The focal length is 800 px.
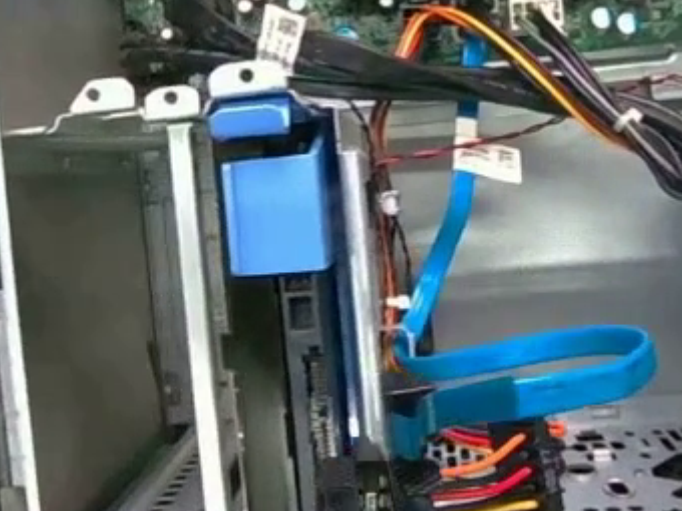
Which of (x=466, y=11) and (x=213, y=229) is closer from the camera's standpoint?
(x=213, y=229)

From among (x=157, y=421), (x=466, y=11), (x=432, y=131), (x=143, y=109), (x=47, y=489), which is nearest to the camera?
(x=143, y=109)

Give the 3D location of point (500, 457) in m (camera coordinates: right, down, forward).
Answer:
(0.037, 0.047, 0.192)

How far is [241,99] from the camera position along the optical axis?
0.179 meters

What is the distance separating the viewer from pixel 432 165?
329 millimetres

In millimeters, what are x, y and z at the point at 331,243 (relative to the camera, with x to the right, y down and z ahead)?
(-2, -3, 188)

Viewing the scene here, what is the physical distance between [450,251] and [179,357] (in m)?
0.139

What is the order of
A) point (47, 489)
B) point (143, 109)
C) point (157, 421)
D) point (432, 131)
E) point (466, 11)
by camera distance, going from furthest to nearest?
point (157, 421) > point (432, 131) > point (466, 11) > point (47, 489) > point (143, 109)

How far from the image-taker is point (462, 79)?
25.2 centimetres

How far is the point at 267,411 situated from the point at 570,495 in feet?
0.429

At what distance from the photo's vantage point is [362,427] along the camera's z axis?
19.1 centimetres

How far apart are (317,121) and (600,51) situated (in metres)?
0.163

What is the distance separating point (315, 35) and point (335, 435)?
0.123 metres

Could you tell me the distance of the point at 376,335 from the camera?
19.5cm

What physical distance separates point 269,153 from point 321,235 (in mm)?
23

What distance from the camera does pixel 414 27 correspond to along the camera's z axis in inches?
10.75

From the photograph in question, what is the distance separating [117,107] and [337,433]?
91 millimetres

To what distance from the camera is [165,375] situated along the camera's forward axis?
1.125ft

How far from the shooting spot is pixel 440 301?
0.338 m

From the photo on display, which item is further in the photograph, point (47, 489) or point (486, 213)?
point (486, 213)

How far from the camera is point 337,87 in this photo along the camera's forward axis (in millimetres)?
255

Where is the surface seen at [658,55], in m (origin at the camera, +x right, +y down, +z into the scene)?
(0.123, -0.078, 0.304)
